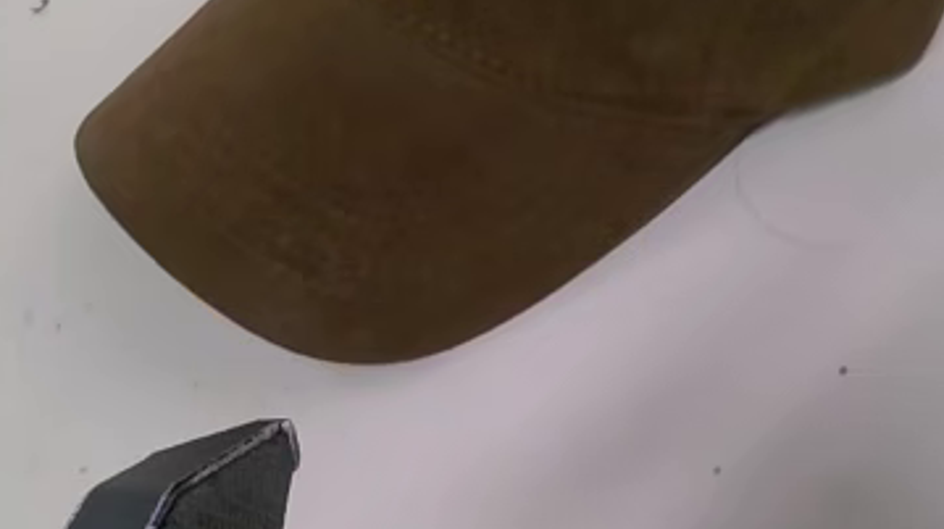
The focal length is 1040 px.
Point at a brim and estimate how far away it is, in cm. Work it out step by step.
Position in the image: (369, 201)
Opposite edges: (312, 356), (444, 60)
Size in the image = sqrt((444 - 312)^2 + (356 - 60)^2) = 324 px
True size ≈ 7.3 cm
Distance = focal length * true size / size in the image = 1040 * 7.3 / 324 = 23.4 cm
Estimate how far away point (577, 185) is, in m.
0.24
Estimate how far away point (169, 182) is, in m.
0.25
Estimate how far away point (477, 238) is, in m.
0.23
